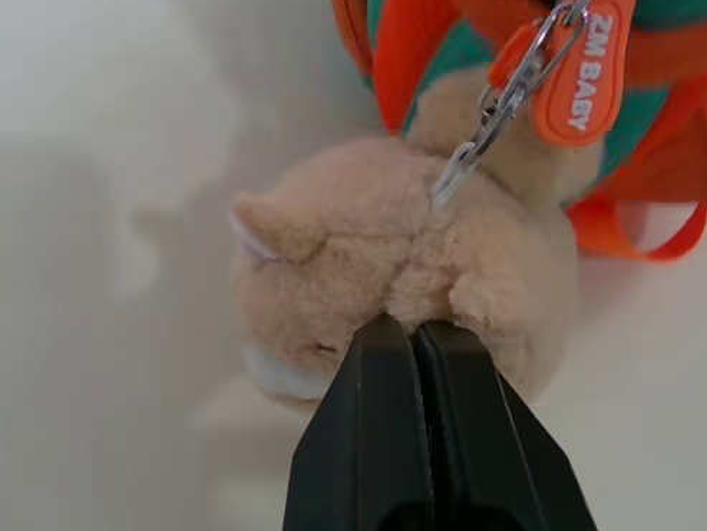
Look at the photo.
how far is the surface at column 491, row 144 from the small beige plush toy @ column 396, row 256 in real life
2.4cm
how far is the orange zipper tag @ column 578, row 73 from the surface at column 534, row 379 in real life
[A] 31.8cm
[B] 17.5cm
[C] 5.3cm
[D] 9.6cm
[C]
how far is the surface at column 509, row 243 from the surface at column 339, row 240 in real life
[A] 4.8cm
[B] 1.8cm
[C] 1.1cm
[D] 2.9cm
[D]
